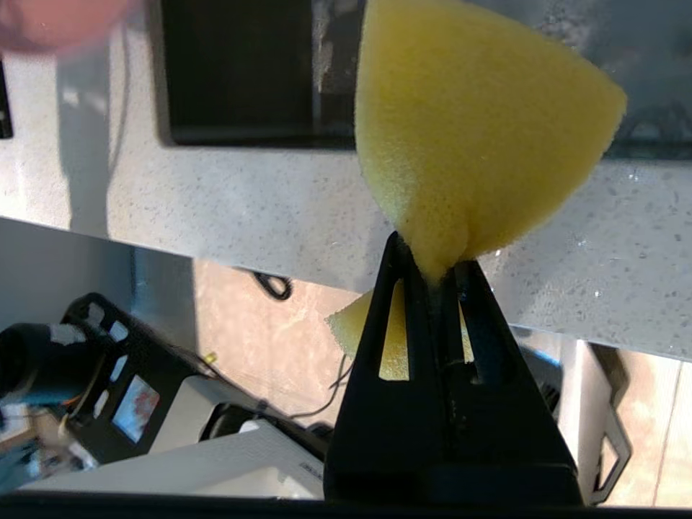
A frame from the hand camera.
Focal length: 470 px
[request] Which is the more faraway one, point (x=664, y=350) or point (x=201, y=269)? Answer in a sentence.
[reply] Given point (x=664, y=350) and point (x=201, y=269), the farther one from the lens is point (x=201, y=269).
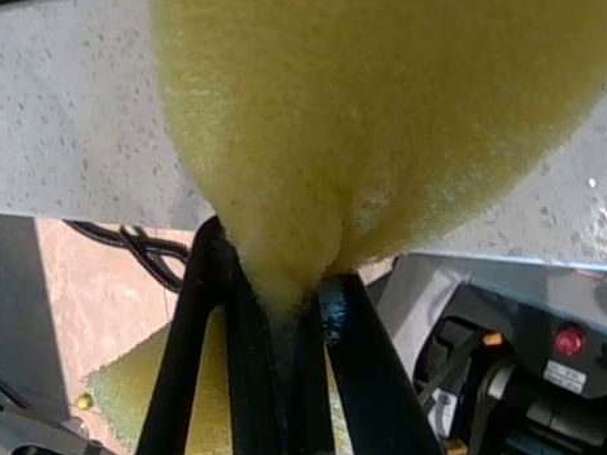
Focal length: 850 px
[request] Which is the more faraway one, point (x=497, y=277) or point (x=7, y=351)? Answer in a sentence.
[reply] Given point (x=497, y=277) and point (x=7, y=351), the farther one from the lens is point (x=7, y=351).
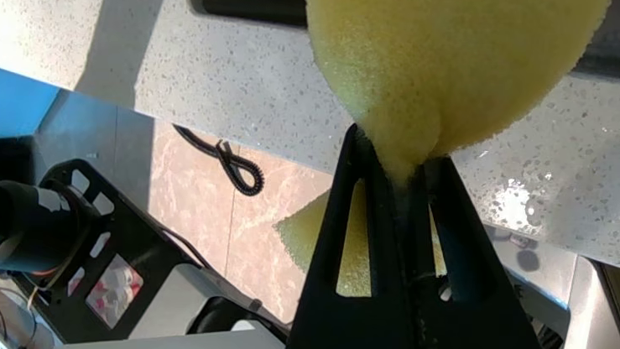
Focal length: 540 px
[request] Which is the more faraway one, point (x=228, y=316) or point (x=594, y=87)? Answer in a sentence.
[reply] Given point (x=228, y=316) and point (x=594, y=87), the farther one from the lens is point (x=228, y=316).
